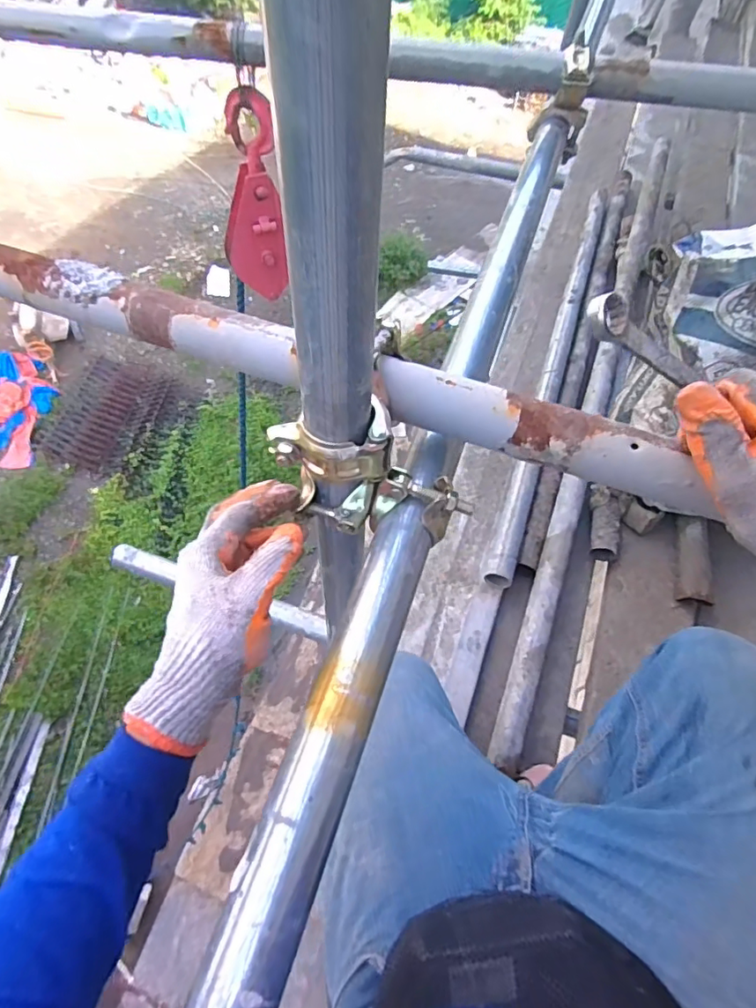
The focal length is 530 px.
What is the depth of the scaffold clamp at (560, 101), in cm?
76.3
